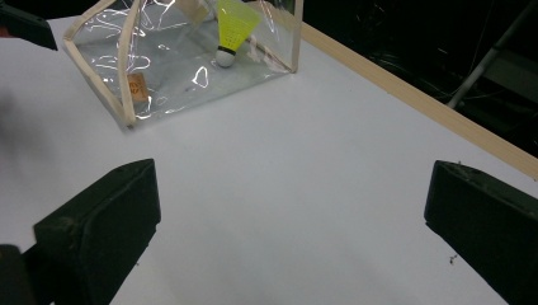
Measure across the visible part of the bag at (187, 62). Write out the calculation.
True span: about 29.4 cm
Edge pixels: (75, 62), (297, 62)
Span in the image = 297 - 75 = 222 px
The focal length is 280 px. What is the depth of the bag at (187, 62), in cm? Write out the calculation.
Depth = focal length * true span / span in the image = 280 * 29.4 / 222 = 37.1 cm
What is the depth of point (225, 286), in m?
0.202
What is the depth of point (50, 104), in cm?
30.1
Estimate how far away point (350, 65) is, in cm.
49.2
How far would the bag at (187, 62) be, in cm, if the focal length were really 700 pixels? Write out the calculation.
Depth = focal length * true span / span in the image = 700 * 29.4 / 222 = 92.7 cm
